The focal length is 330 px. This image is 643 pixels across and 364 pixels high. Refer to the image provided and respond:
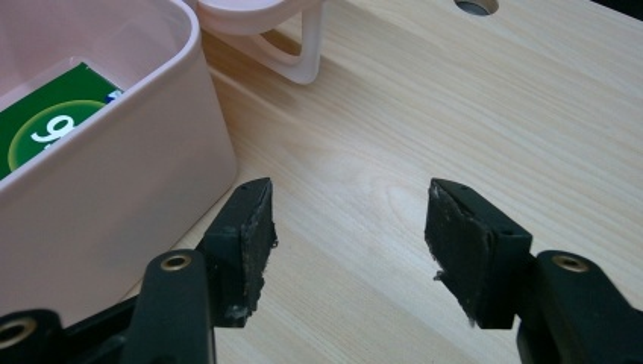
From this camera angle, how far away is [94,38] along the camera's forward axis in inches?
10.15

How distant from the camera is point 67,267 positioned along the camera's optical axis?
14.4 centimetres

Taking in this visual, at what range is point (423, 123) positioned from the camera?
279mm

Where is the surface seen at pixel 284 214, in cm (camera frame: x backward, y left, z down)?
(-23.6, 2.6, 2.4)

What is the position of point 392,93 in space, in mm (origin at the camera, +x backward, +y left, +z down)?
(-293, -63, -78)

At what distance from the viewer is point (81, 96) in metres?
0.177

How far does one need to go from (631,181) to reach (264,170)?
29.3cm

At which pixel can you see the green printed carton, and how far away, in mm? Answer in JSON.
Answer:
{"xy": [52, 126], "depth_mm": 167}

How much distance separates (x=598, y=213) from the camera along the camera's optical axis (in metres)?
0.249

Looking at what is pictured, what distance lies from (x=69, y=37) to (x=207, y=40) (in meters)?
0.109

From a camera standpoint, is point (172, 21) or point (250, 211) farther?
point (172, 21)

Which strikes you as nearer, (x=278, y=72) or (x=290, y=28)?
(x=278, y=72)

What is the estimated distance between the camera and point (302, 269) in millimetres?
219

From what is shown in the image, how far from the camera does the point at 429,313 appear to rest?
21.0 centimetres

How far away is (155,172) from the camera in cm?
15.8

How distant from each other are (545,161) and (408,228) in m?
0.134

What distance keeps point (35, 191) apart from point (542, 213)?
29.6 centimetres

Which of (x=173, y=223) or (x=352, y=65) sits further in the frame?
(x=352, y=65)
